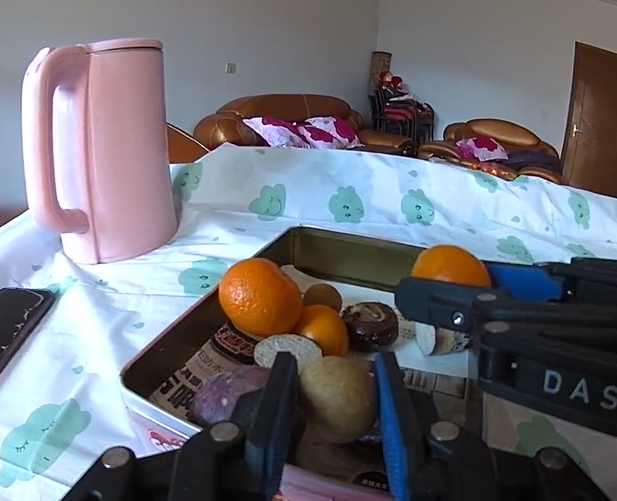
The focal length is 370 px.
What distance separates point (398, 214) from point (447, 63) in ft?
14.518

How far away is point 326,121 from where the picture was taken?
122.26 inches

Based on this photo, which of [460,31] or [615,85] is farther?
[460,31]

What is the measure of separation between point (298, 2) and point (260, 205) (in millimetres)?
3528

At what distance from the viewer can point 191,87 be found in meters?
2.479

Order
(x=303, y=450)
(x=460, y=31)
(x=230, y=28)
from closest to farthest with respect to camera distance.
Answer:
(x=303, y=450) → (x=230, y=28) → (x=460, y=31)

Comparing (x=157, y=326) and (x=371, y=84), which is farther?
(x=371, y=84)

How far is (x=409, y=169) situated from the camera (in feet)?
1.551

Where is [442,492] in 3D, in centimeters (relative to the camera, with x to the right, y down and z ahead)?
(2.7, 5.1, 6.0)

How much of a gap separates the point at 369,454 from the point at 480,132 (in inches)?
163.46

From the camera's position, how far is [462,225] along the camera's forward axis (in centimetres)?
43.4

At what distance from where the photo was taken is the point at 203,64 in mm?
2490

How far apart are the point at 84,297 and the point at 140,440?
164mm

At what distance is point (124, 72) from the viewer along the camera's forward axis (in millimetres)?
271

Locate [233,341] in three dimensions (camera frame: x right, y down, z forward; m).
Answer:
(-0.046, 0.054, 0.210)

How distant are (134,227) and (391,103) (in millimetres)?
4230

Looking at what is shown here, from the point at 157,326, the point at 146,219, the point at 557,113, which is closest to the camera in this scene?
the point at 157,326

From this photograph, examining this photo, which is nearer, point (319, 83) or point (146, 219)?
point (146, 219)

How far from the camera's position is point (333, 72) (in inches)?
148.09

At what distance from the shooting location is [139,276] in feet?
0.953

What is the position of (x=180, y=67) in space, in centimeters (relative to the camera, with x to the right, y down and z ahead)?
(-96.3, -136.3, 233.2)

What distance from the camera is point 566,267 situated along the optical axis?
0.133 meters

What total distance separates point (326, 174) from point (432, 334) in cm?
30.5
